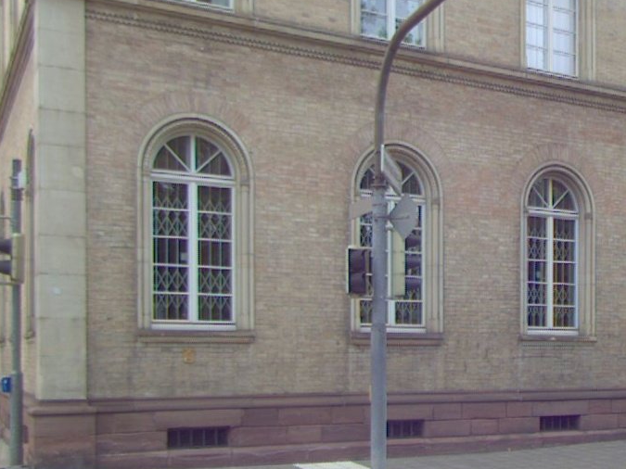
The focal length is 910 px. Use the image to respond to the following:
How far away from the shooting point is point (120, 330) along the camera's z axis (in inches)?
495

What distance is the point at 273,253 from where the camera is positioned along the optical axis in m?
13.4

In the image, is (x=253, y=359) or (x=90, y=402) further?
(x=253, y=359)

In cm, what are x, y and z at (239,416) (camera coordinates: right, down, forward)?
(-101, 243, 1290)

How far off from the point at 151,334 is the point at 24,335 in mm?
2162

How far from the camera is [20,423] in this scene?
13.6 metres

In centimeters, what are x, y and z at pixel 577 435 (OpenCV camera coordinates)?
(444, 322, 1475)

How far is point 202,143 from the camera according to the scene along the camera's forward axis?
1380cm

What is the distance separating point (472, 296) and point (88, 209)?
5.79 meters

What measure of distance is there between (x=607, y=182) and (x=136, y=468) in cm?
904

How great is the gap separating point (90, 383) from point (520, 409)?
21.7 ft

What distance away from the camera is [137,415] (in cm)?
1247

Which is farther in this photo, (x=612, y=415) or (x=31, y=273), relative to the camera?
(x=612, y=415)

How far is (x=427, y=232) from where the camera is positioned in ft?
47.2

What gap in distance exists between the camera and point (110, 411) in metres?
12.4

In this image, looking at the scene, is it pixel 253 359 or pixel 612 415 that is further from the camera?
pixel 612 415

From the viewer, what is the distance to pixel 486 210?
48.4ft

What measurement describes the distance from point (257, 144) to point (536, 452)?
5.98m

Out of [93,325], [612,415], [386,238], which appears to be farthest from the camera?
[612,415]

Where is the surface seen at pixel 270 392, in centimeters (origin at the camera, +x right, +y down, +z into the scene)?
(-59, 217, 1321)

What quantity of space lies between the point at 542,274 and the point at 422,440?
3.60 meters

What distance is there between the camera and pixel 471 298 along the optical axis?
47.5 ft

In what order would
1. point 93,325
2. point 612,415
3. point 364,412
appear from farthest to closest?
1. point 612,415
2. point 364,412
3. point 93,325
